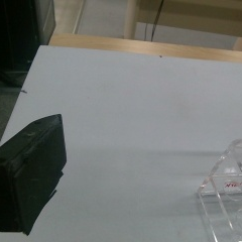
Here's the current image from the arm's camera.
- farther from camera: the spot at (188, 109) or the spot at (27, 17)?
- The spot at (27, 17)
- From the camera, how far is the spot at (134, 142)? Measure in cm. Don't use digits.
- Twenty-three centimetres
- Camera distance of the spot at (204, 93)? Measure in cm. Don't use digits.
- Thirty-two centimetres
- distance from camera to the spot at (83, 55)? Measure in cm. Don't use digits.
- Thirty-five centimetres
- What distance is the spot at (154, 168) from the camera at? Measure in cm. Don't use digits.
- Twenty-one centimetres
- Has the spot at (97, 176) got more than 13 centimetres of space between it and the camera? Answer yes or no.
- Yes
